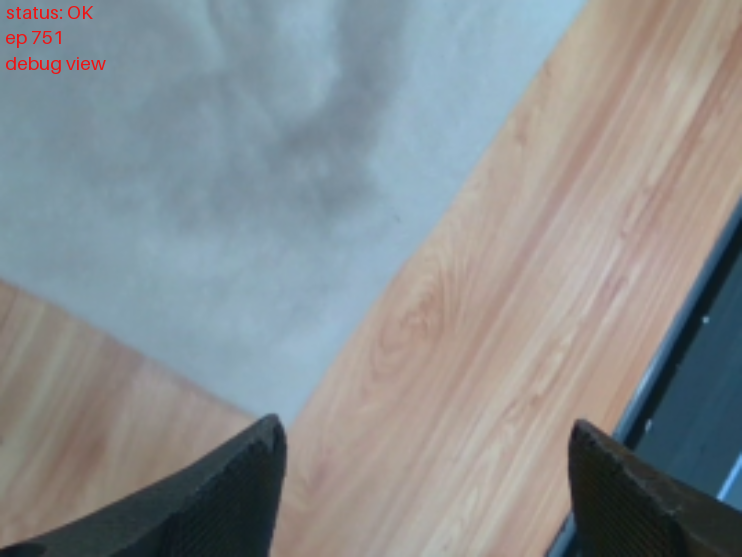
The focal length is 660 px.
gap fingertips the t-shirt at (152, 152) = 0.12 metres.
